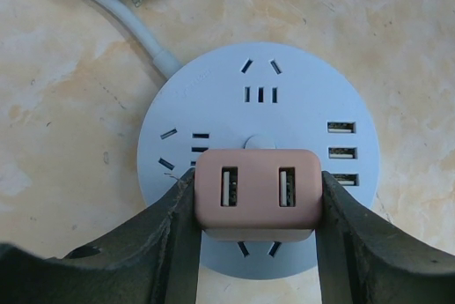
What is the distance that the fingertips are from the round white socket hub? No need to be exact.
46 millimetres
